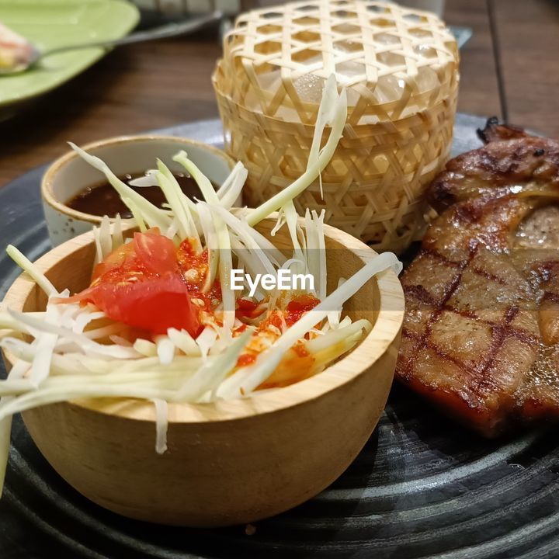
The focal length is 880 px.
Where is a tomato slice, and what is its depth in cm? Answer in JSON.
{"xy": [143, 286], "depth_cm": 26.1}
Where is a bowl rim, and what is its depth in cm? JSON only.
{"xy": [254, 402], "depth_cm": 23.5}
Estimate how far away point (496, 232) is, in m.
0.363
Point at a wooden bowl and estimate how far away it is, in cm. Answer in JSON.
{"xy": [223, 432], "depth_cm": 23.2}
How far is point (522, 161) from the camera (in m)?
0.384
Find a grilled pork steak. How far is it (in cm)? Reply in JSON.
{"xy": [533, 286], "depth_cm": 34.2}
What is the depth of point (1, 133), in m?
0.509
